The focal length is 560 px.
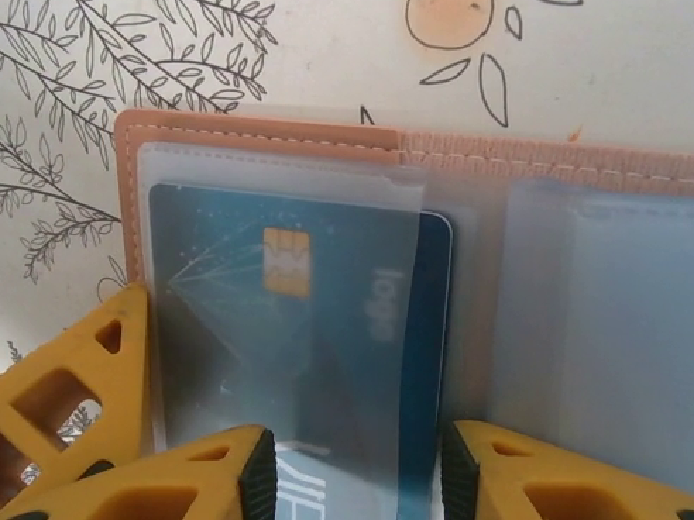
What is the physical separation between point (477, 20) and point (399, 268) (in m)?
0.038

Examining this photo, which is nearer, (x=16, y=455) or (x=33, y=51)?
(x=16, y=455)

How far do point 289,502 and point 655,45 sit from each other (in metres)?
0.098

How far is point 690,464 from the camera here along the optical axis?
0.258 ft

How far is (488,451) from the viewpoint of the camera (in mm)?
79

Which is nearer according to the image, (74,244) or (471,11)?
(471,11)

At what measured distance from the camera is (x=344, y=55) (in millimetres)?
87

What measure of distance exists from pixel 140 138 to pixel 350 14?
0.048 meters

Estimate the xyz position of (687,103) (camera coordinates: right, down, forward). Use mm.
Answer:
(44, -20, 70)

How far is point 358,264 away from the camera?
0.090 metres

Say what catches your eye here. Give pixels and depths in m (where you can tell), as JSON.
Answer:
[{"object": "dark blue credit card", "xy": [356, 293], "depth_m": 0.092}, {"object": "card holder", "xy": [258, 137], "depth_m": 0.096}, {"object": "clear sleeve", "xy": [202, 193]}]

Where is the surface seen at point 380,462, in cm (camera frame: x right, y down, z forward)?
(0.6, 3.6, 9.8)

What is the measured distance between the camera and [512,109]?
0.079 metres

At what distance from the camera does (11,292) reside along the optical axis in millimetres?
138

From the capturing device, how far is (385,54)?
0.275 ft

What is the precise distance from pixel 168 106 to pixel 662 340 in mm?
91

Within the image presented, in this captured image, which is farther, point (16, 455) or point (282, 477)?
point (282, 477)

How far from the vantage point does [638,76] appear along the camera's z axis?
0.233 feet
